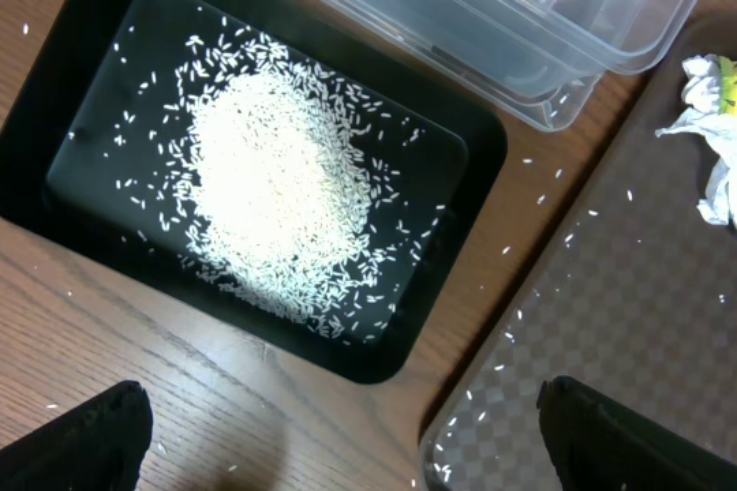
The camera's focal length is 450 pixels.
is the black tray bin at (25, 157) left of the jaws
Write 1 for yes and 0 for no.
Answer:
1
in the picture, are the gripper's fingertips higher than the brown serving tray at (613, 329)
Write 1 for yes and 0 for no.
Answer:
0.
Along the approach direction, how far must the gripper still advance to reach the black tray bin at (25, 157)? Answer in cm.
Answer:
19.2 centimeters.
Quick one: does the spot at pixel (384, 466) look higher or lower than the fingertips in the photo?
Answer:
Lower.
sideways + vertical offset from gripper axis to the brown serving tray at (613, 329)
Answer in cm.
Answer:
Right 19.8 centimeters, down 12.3 centimeters.
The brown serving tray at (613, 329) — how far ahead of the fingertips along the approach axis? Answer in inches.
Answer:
7.5 inches.
